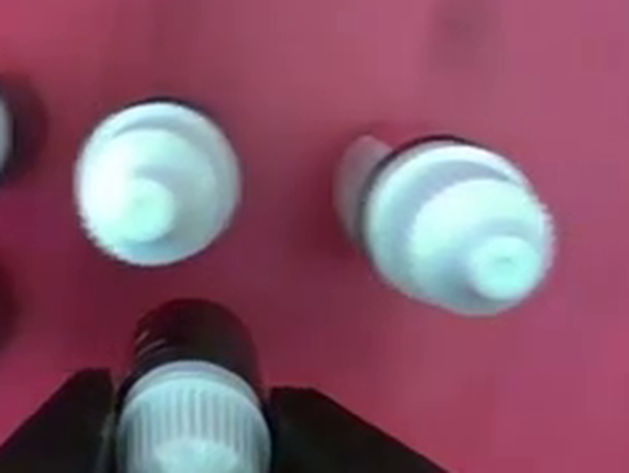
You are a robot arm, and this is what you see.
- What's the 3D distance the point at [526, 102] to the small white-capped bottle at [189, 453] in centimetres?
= 7.4
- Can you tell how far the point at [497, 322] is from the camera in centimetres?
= 13.7
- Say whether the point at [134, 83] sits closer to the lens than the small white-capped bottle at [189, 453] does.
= No
